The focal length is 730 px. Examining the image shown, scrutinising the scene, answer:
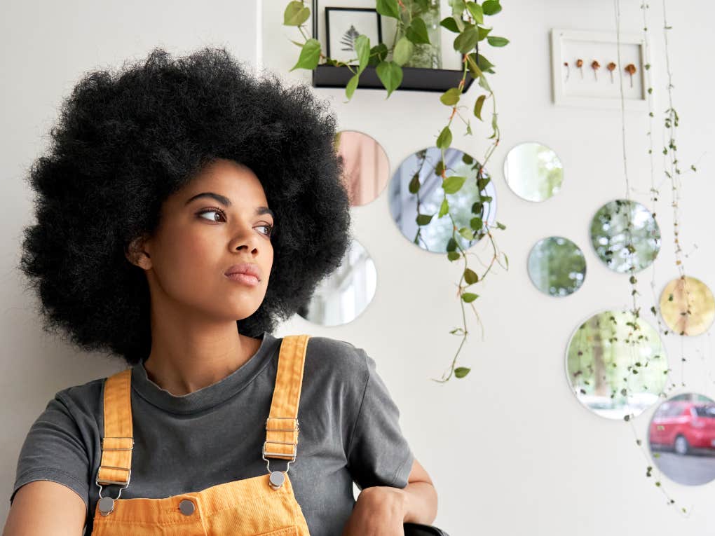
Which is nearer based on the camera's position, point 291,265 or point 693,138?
point 291,265

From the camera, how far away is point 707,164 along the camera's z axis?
2175 millimetres

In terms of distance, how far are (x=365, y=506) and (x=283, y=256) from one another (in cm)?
54

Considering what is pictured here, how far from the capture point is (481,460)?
1927 millimetres

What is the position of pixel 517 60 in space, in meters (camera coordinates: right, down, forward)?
(0.45, -0.58, 2.06)

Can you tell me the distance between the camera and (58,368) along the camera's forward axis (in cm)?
150

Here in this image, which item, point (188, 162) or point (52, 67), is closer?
point (188, 162)

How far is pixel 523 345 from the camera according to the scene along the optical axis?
199 cm

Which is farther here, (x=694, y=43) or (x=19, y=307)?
(x=694, y=43)

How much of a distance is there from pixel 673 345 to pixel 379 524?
1.27 m

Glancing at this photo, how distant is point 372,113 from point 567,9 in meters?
0.66

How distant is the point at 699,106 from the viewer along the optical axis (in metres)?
2.18

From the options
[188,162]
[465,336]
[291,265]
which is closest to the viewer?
[188,162]

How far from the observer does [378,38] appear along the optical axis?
1.92m

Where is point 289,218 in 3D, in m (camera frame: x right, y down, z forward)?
(-0.14, -0.10, 1.46)

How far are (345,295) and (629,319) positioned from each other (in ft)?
2.69

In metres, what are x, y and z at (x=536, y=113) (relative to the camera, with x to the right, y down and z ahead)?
(0.50, -0.43, 2.05)

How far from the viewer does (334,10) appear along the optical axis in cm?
192

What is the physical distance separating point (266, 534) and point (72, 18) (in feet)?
3.71

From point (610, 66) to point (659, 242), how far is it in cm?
52

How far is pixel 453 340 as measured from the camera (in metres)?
1.94

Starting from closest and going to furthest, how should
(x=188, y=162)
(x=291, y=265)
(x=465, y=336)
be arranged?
(x=188, y=162)
(x=291, y=265)
(x=465, y=336)

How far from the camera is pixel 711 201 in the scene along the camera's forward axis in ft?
7.11
